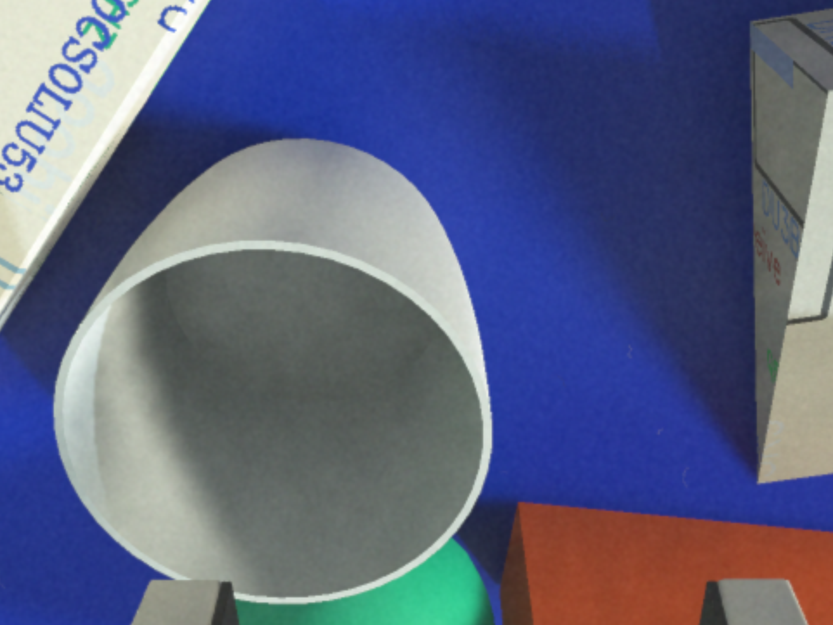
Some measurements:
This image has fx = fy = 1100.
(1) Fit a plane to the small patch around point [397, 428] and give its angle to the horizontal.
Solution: 84 degrees
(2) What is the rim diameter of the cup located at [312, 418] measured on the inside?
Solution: 6.2 cm
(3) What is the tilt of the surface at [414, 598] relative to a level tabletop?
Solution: 63 degrees
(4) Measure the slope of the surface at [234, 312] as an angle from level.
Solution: 0 degrees
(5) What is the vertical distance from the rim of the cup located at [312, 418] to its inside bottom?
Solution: 5.4 cm
